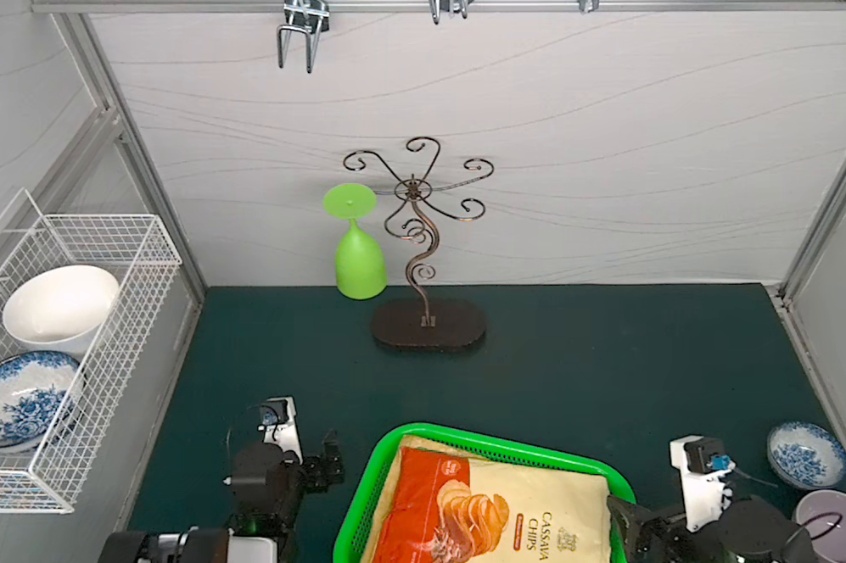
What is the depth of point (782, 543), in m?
0.516
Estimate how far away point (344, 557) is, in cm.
80.1
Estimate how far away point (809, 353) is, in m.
1.223
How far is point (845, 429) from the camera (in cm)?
110.3
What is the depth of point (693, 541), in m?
0.634
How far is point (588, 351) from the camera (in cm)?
116.5
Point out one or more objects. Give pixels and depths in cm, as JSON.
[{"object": "small blue patterned bowl", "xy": [809, 455], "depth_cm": 99.3}, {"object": "green plastic wine glass", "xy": [365, 279], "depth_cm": 98.8}, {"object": "dark metal ornament stand", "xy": [401, 325], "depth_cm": 117.1}]
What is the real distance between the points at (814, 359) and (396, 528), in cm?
88.7
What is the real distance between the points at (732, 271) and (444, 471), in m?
0.778
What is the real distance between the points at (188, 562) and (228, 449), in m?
0.229
